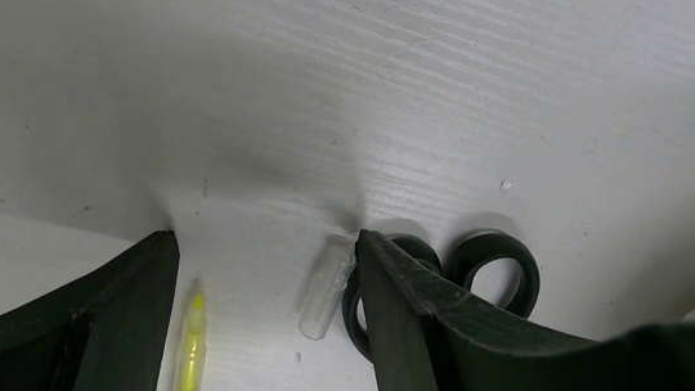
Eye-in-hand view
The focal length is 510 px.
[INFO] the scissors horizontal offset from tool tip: Right 7 centimeters.
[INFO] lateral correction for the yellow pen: Left.
